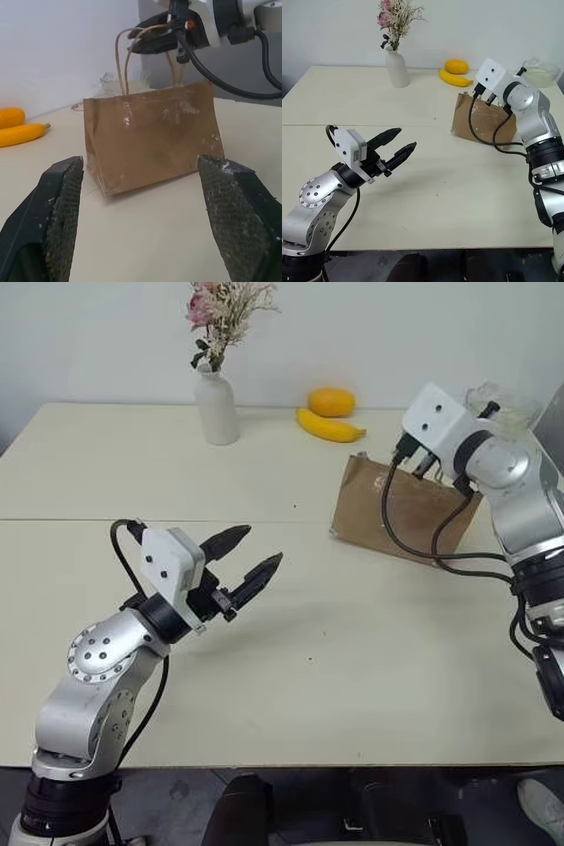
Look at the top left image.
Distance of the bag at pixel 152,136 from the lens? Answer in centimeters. Maybe 34.4 centimeters.
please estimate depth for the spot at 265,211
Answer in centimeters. 6.5 centimeters.
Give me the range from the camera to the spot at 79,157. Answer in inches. The depth is 3.8 inches.
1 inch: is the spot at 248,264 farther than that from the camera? yes
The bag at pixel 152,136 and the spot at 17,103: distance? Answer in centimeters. Estimated: 46.4 centimeters.
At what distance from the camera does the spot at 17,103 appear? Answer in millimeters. Maybe 642 millimeters.
